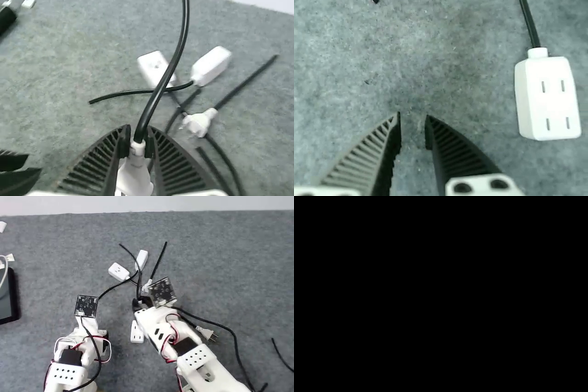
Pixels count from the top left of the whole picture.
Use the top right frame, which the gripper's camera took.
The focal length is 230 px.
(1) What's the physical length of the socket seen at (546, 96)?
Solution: 5.1 cm.
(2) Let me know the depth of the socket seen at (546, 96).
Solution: 12.4 cm, roughly.
